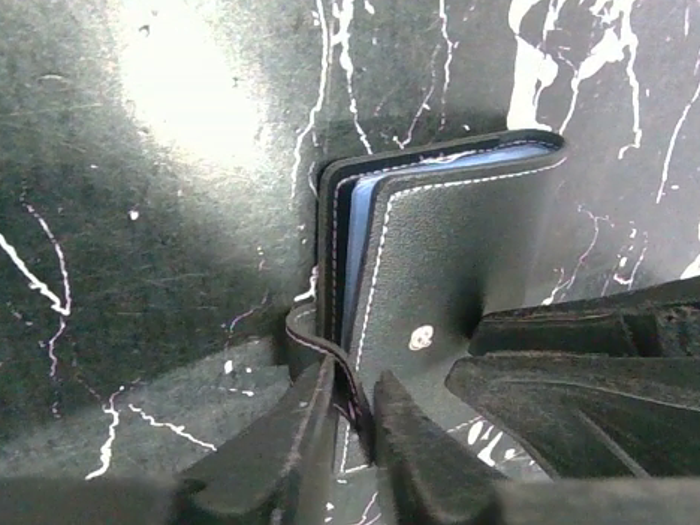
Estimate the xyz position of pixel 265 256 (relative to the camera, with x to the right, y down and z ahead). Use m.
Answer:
(-0.021, -0.001, 0.149)

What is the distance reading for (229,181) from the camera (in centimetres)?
13.5

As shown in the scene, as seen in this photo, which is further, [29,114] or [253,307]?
[253,307]

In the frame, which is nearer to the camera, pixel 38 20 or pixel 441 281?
pixel 38 20

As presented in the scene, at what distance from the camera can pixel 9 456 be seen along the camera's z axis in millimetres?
137

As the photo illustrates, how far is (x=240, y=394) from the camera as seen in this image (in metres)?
0.167

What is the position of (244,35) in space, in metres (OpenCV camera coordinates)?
(-0.021, -0.046, 0.122)

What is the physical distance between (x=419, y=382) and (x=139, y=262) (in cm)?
9.5

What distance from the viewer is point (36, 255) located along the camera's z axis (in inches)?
4.69

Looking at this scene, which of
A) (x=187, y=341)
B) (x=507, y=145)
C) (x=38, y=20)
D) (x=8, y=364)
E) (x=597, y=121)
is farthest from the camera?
(x=597, y=121)

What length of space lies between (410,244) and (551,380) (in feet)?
0.163

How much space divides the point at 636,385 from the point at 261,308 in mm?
94

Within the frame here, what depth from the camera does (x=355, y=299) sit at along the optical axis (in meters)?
0.154

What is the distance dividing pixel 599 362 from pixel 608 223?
10.4cm

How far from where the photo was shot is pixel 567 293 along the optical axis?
0.777 ft

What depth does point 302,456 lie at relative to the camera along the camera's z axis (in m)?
0.086

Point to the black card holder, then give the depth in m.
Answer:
(459, 268), 0.168 m

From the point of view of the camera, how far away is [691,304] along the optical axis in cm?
14.4
